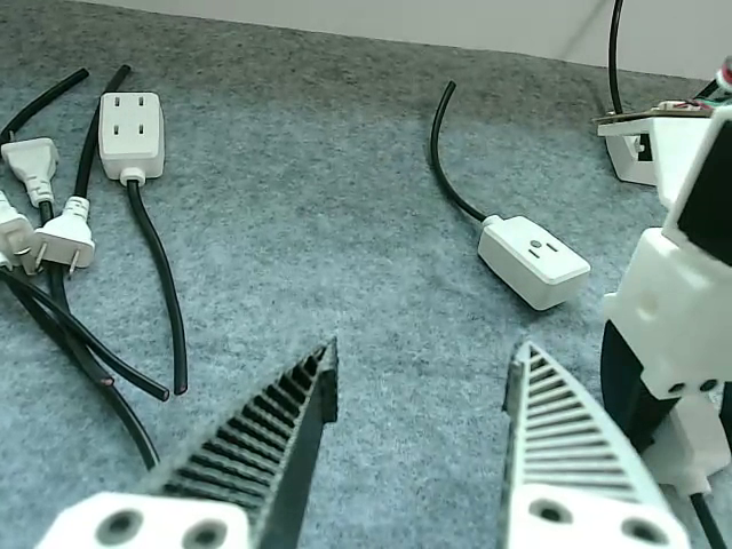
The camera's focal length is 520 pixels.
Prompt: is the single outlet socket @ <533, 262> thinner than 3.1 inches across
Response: yep

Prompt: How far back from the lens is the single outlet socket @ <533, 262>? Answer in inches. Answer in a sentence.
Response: The z-distance from the camera to the single outlet socket @ <533, 262> is 9.4 inches.

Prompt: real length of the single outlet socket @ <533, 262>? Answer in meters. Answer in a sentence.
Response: The longest visible dimension of the single outlet socket @ <533, 262> is 0.056 meters.

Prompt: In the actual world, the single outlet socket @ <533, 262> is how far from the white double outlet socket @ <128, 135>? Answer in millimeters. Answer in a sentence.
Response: From the single outlet socket @ <533, 262> to the white double outlet socket @ <128, 135> it is 210 millimeters.

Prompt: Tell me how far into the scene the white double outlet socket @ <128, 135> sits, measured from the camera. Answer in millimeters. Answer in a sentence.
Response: From where the picture was taken, the white double outlet socket @ <128, 135> is about 264 millimeters away.

